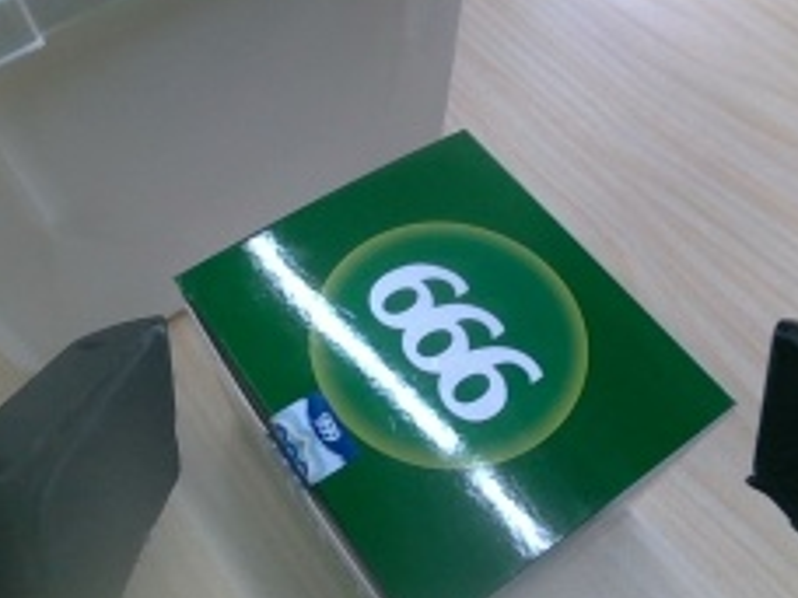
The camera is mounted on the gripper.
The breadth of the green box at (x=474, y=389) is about 7 cm.
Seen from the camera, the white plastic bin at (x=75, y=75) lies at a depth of 14 cm.
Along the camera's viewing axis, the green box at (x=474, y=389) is 14 cm out.
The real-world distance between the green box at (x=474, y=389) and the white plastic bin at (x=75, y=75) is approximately 10 cm.
